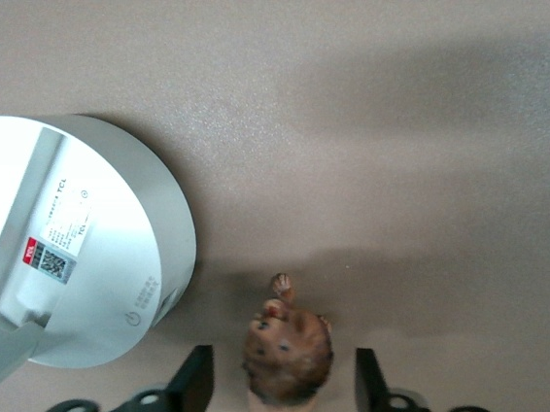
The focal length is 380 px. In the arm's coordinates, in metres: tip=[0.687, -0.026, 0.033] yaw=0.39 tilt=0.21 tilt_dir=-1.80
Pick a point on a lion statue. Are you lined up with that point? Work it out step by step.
Lion statue: pixel (287, 362)
Spot straight below the gripper: (283, 379)
Gap right in the picture ≈ 0.007 m
Gap up in the picture ≈ 0.028 m
Picture right, in the arm's axes = (cos(yaw), sin(yaw)) = (cos(0.39), sin(0.39)) = (0.925, 0.380)
Picture up, in the arm's axes = (-sin(yaw), cos(yaw)) = (-0.380, 0.925)
Move = gap right * picture right + gap up * picture up = 0.007 * (0.925, 0.380) + 0.028 * (-0.380, 0.925) = (-0.004, 0.029) m
Goal = tip + move = (0.687, -0.026) + (-0.004, 0.029) = (0.683, 0.003) m
Distance to move = sqrt((-0.004)^2 + 0.029^2) = 0.029 m
Lined up (within 0.02 m)? 0.029 >= 0.02, so no
